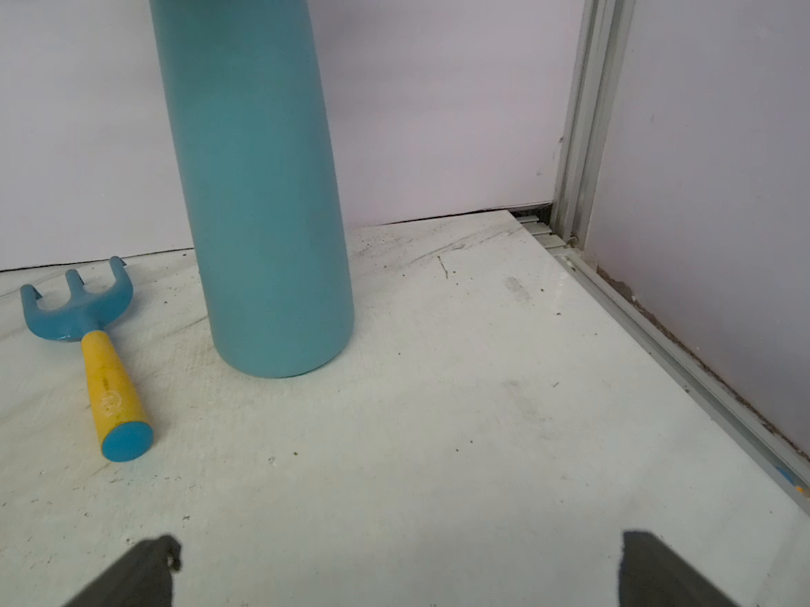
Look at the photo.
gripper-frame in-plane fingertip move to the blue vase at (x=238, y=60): 7 centimetres left, 8 centimetres up.
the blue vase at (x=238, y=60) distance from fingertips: 20 centimetres.
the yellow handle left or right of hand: Left.
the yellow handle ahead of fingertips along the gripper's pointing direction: 14 centimetres.
